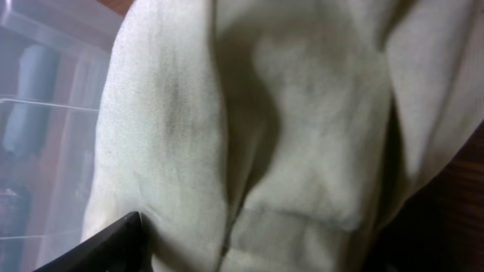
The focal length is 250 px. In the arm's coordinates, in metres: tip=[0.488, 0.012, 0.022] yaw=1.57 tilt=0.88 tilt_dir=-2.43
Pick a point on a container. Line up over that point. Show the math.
Container: at (45, 113)
Spot straight below the gripper: (239, 225)
Error right in the picture ≈ -0.330 m
Error up in the picture ≈ 0.103 m
Picture right, in the arm's axes = (cos(yaw), sin(yaw)) = (cos(1.57), sin(1.57)) = (0.001, 1.000)
Picture up, in the arm's axes = (-sin(yaw), cos(yaw)) = (-1.000, 0.001)
Move = error right × picture right + error up × picture up = -0.330 × (0.001, 1.000) + 0.103 × (-1.000, 0.001) = (-0.103, -0.330) m
New position = tip + move = (0.488, 0.012) + (-0.103, -0.330) = (0.385, -0.318) m
Length of the move = √((-0.103)² + (-0.330)²) = 0.346 m
Lined up already (within 0.02 m)? 0.346 ≥ 0.02, so no
